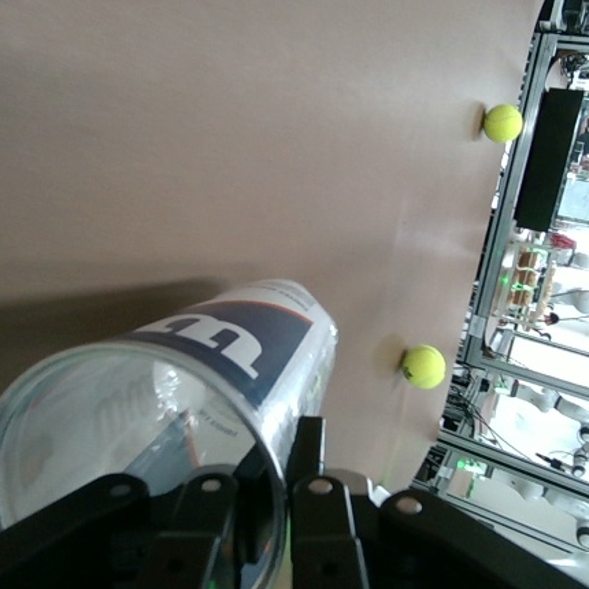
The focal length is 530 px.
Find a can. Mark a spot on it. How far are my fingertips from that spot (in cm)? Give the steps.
Where the fingertips would meet: pixel (291, 466), depth ≈ 16.4 cm
Can: pixel (158, 403), depth ≈ 19.6 cm
Ahead = object depth − fingertip depth = 19.6 − 16.4 = 3.2 cm
Right of the fingertips ≈ -5.1 cm
Down from the fingertips ≈ -1.1 cm
Total distance = √(ahead² + right² + down²) = √(3.2² + (-5.1)² + (-1.1)²) = 6.1 cm
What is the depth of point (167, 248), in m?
0.268
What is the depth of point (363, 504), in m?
0.120
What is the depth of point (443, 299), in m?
1.053
